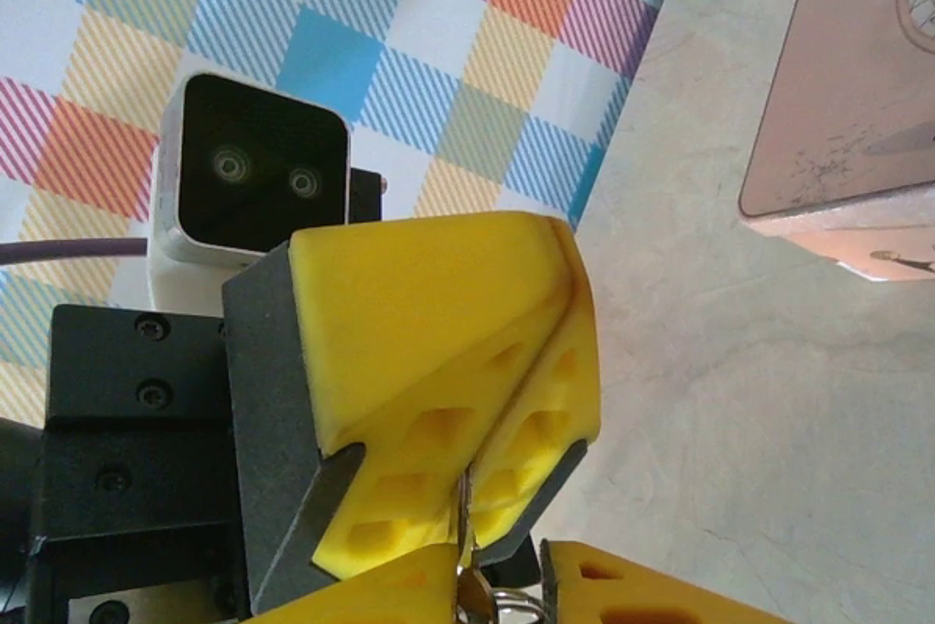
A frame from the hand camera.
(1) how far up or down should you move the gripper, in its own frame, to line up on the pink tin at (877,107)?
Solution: up by 51 mm
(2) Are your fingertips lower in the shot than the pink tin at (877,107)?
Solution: yes
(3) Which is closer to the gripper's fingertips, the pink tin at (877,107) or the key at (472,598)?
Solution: key
